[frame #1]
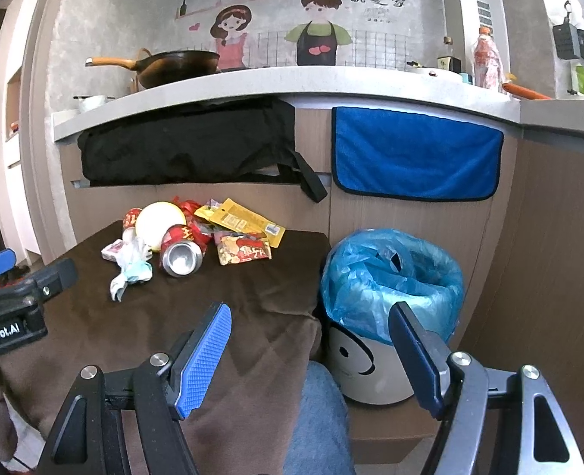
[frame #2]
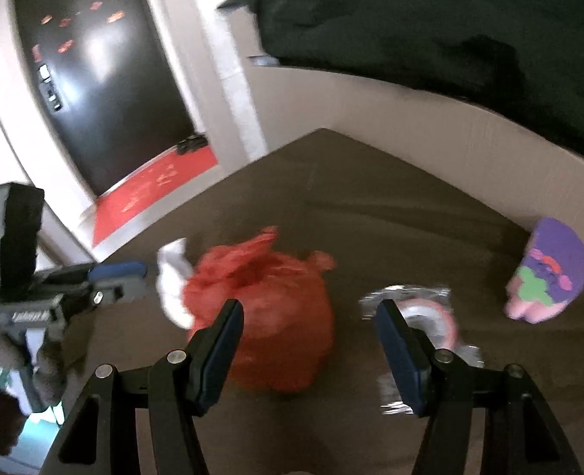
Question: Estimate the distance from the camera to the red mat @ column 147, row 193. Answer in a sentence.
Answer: From the look of it, the red mat @ column 147, row 193 is 1511 millimeters from the camera.

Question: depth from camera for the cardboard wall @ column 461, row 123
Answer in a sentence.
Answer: Along the camera's viewing axis, the cardboard wall @ column 461, row 123 is 207 millimeters out.

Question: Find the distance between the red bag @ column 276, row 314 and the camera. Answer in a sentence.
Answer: The red bag @ column 276, row 314 has a depth from the camera of 141 millimeters.

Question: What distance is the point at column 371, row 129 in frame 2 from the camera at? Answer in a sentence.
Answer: The distance from the camera to the point at column 371, row 129 in frame 2 is 336 millimeters.

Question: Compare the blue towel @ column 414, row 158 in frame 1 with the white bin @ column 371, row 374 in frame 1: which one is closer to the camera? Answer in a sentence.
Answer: In the comparison between the blue towel @ column 414, row 158 in frame 1 and the white bin @ column 371, row 374 in frame 1, the closer to the camera is the white bin.

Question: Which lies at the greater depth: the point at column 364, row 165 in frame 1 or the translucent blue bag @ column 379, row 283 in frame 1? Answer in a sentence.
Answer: Of the pair the point at column 364, row 165 in frame 1 and the translucent blue bag @ column 379, row 283 in frame 1, the one farther out is the point at column 364, row 165 in frame 1.

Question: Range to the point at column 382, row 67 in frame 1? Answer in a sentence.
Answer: The z-distance from the camera to the point at column 382, row 67 in frame 1 is 843 millimeters.

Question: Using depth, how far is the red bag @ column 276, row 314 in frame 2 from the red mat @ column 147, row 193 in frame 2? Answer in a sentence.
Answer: The 3D distance between the red bag @ column 276, row 314 in frame 2 and the red mat @ column 147, row 193 in frame 2 comes to 1684 millimeters.

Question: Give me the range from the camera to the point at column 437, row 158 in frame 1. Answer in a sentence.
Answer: In camera coordinates, the point at column 437, row 158 in frame 1 has a depth of 439 millimeters.

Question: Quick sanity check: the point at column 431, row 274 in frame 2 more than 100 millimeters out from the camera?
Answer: Yes.

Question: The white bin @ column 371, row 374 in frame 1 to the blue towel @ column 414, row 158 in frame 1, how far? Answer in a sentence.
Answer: The real-world distance between the white bin @ column 371, row 374 in frame 1 and the blue towel @ column 414, row 158 in frame 1 is approximately 399 millimeters.

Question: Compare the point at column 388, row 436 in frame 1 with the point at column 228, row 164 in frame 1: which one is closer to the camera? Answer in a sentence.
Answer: Depth-wise, of the point at column 388, row 436 in frame 1 and the point at column 228, row 164 in frame 1, the nearer is the point at column 388, row 436 in frame 1.

